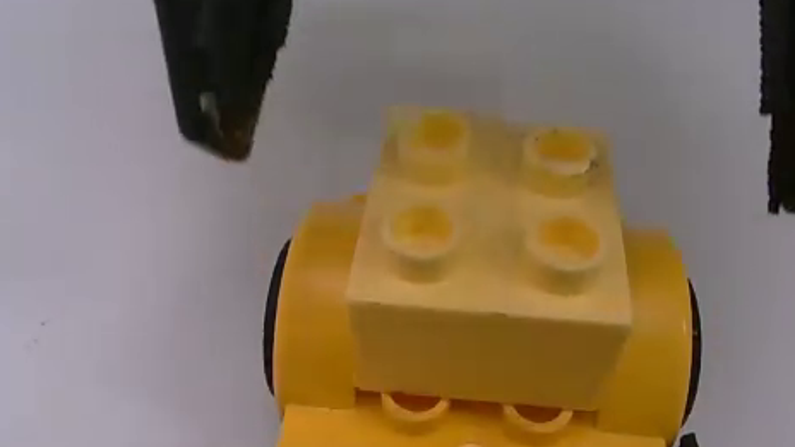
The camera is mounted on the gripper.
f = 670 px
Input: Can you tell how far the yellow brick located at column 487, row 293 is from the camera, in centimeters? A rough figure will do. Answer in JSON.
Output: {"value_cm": 7}
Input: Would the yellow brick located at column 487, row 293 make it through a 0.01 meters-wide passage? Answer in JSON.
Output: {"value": false}
